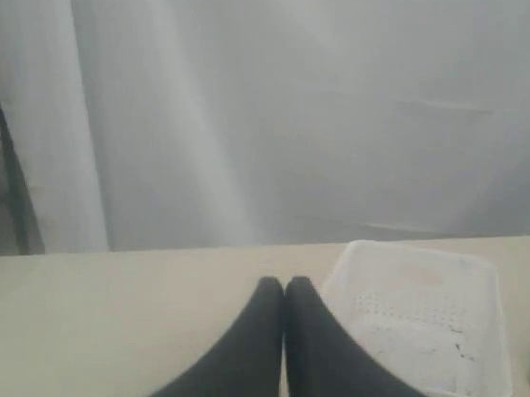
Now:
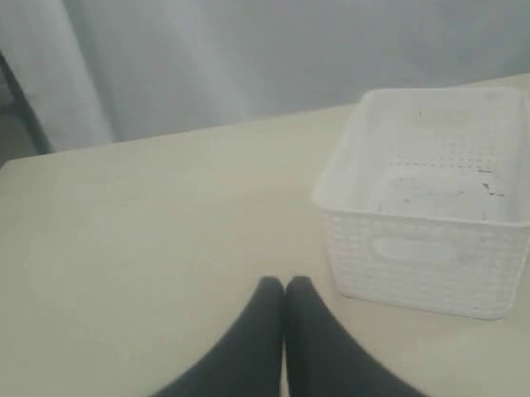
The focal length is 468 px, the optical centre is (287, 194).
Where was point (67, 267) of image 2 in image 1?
[31, 381]
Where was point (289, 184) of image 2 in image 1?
hidden
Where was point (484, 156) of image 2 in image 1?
[456, 317]
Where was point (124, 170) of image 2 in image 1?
[107, 281]
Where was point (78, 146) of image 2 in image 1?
[63, 247]
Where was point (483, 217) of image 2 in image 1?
[454, 380]
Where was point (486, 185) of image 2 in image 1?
[457, 346]
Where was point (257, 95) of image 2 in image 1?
[246, 220]
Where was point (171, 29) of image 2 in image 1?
[177, 151]
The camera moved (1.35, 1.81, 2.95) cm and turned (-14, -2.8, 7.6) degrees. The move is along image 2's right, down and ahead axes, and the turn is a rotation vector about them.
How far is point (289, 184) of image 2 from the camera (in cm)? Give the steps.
Match in image 1: hidden, so can't triangulate
Estimated depth: about 51.7 cm
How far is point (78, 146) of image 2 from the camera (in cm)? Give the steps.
Match in image 1: (63, 247)
Lens distortion: small
With the camera's turn undone = (63, 247) rotated by (14, 2.8, -7.6) degrees = (93, 160)
Parallax in x = 93 - 78 = 15 px
Pixels from centre = 93 - 287 = -194 px
Depth = (focal length * move right - pixels from centre * move ahead) / parallax = (468 * 1.35 - (-194) * 2.95) / 15 = (631.8 - (-572.3)) / 15 = 1204.1 / 15 = 80.3 cm
